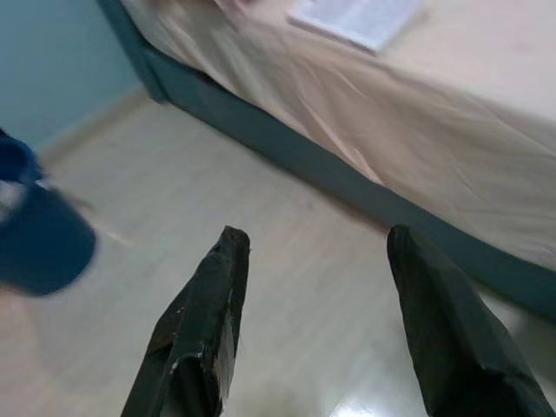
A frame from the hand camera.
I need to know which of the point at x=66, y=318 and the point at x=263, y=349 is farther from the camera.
point at x=66, y=318
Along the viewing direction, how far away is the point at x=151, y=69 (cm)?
108.4
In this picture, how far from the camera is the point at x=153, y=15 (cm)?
78.4
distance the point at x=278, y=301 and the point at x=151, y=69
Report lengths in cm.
81.0
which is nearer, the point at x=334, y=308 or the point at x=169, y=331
point at x=169, y=331
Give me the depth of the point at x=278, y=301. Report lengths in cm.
75.4
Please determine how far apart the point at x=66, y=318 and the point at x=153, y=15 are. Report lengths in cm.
73.3
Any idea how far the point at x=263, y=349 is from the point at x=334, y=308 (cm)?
16.3
